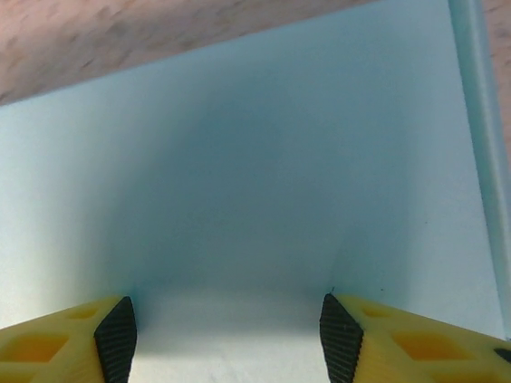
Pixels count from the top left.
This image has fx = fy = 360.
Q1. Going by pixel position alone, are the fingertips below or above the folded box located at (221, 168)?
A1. The fingertips appear below the folded box located at (221, 168) in the 2D image.

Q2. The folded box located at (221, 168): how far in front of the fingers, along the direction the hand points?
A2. About 1.5 centimeters along the axis.

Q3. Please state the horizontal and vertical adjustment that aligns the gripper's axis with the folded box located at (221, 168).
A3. It's 0.2 centimeters left and 3.5 centimeters up.

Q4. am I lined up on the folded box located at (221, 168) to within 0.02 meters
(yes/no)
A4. no

